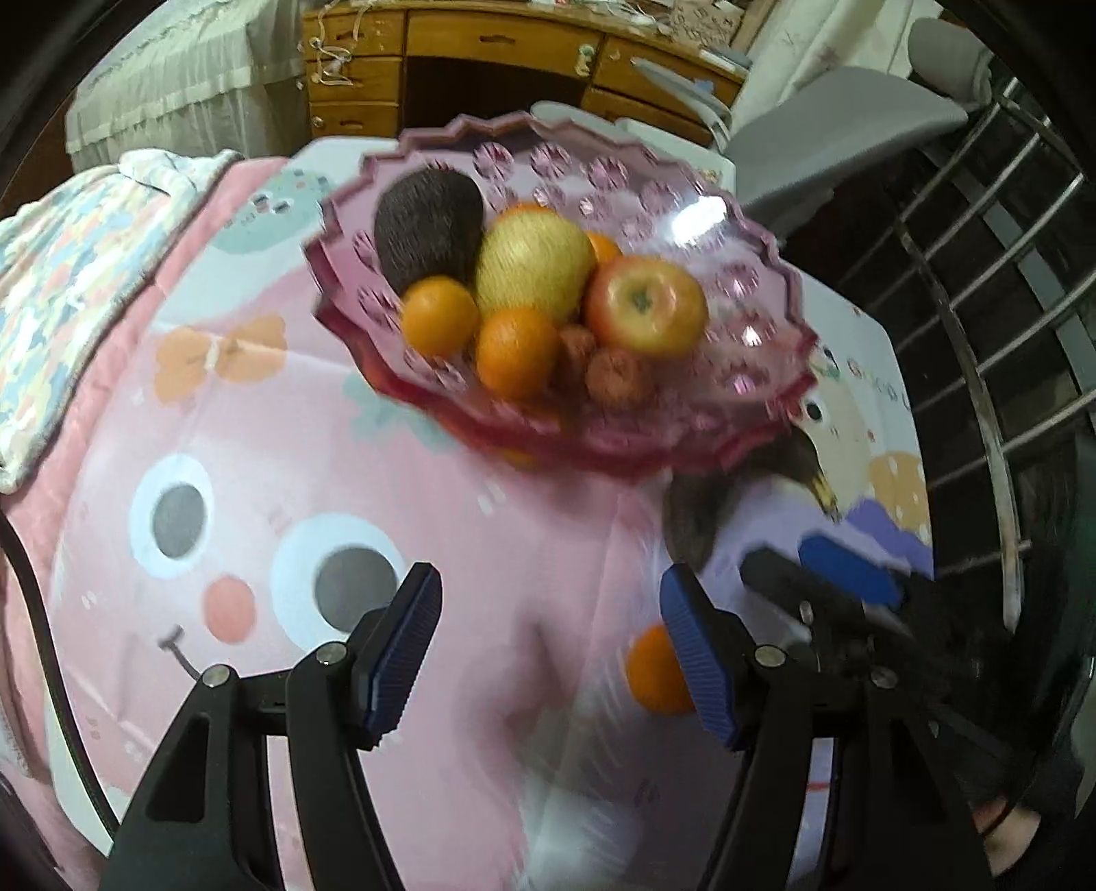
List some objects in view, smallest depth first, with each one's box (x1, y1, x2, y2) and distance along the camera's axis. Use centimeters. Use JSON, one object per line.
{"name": "orange fruit", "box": [401, 276, 480, 358], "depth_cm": 15.4}
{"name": "orange fruit", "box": [625, 623, 695, 716], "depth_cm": 15.8}
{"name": "orange fruit", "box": [475, 307, 560, 401], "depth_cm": 16.0}
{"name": "dark avocado", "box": [374, 167, 484, 296], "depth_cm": 16.0}
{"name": "brown lychee", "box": [585, 347, 653, 411], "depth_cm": 17.4}
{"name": "yellow pear", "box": [474, 210, 596, 324], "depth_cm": 17.6}
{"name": "brown lychee", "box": [553, 324, 597, 394], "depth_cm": 18.6}
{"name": "red yellow apple", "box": [584, 255, 708, 357], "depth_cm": 18.8}
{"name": "pink glass fruit bowl", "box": [305, 113, 816, 478], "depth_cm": 19.9}
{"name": "orange fruit", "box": [586, 232, 623, 267], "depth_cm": 21.8}

